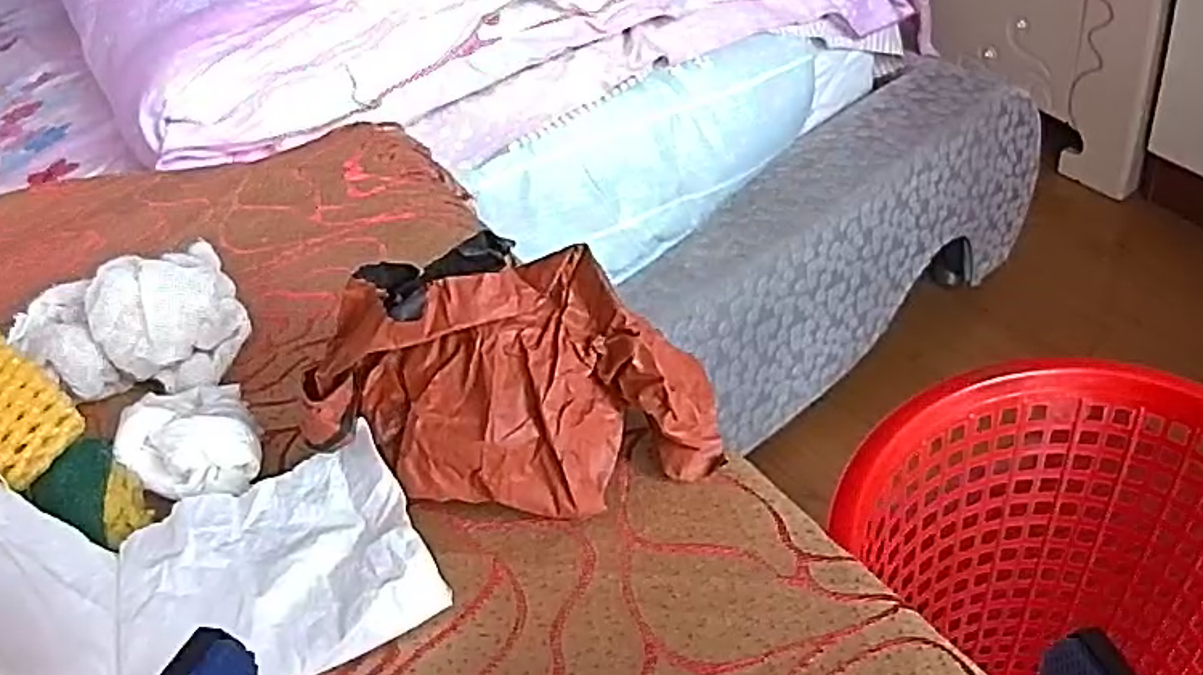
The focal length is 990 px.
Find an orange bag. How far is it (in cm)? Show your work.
Position in the image: (517, 382)
Edges: (319, 358), (715, 399)
Apparent span = √((715 − 319)² + (399 − 358)²) = 398 px
Physical span ≈ 10.3 cm
Distance from the camera = focal length × physical span ÷ apparent span = 990 × 10.3 ÷ 398 = 25.6 cm
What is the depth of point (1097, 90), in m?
1.469
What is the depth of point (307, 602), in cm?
22.2
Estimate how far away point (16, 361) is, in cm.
23.2
